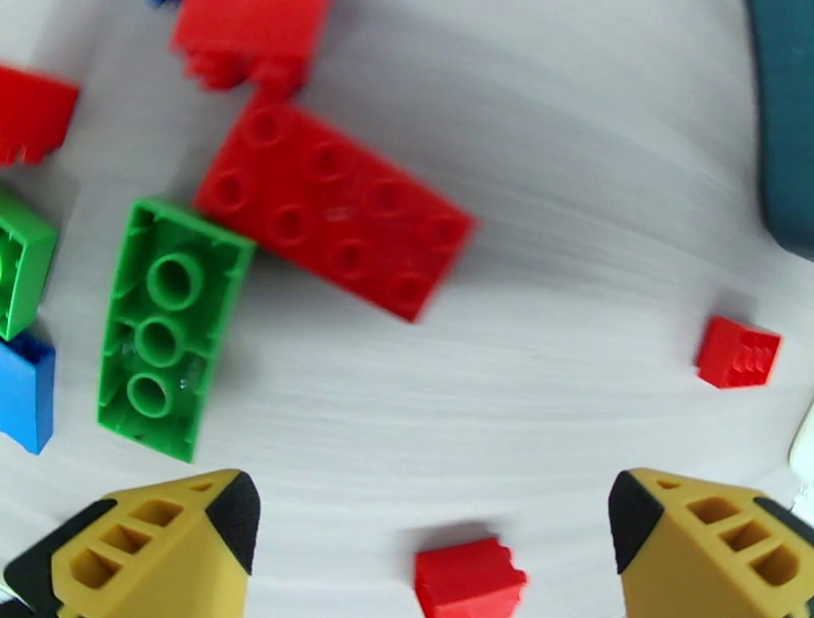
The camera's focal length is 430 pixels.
Turn the picture a quarter turn counterclockwise: would the red two-by-four brick at x=337, y=228 be above or below the lone red brick at x=738, y=352?
1. below 2. above
1. below
From the wrist camera's view, if the gripper slides right, is it moving away from or toward the lone red brick at x=738, y=352?
1. toward 2. away from
1. toward
Which way does the small red brick at x=469, y=576 slide in the picture if it's pulled toward the red two-by-four brick at x=337, y=228, right or left?
1. left 2. right
1. left
Looking from the camera, where would a wedge on the green brick at x=167, y=325 stop it from drifting sideways into the small red brick at x=469, y=576, left or right?
1. left 2. right
2. right
Relative to the small red brick at x=469, y=576, does the red two-by-four brick at x=337, y=228 belong to the background or the foreground of the shot?
1. the foreground 2. the background
1. the foreground
